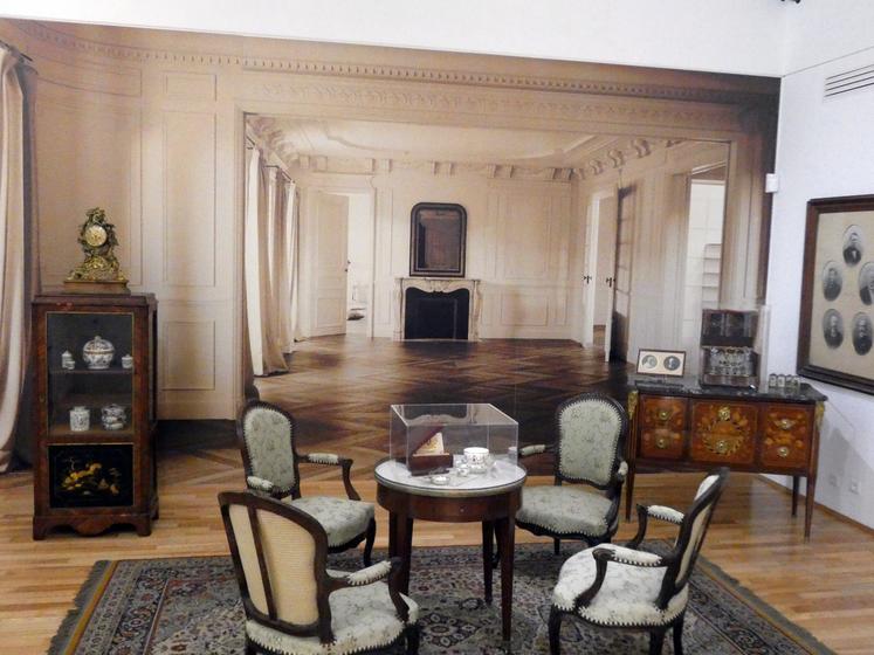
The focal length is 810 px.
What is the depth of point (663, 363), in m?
5.237
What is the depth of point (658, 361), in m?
5.237
